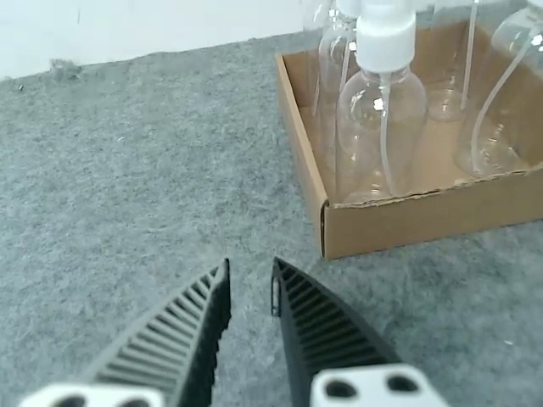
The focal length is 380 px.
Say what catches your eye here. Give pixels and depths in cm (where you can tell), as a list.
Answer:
- box (425, 217): 21.4 cm
- bottle (379, 128)

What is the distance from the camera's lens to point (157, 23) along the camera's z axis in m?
0.47

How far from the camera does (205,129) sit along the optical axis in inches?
13.73

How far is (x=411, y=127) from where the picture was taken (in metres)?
0.20

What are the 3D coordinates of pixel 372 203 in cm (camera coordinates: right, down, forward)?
(5.3, -0.2, 20.0)

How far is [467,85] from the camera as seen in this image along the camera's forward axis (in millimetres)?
318

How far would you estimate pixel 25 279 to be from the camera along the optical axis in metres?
0.26

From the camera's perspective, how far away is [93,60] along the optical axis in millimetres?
486

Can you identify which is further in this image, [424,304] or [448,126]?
[448,126]

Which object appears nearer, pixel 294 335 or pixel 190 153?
pixel 294 335

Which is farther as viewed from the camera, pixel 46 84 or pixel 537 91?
pixel 46 84

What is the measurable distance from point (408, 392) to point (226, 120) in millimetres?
311

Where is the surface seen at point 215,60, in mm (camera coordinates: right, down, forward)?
(-60, -162, 425)

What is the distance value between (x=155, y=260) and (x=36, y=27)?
37.1 centimetres

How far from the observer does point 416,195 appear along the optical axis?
200 mm

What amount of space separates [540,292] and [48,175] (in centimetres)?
36.6

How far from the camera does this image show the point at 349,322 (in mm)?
96

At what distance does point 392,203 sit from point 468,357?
84mm
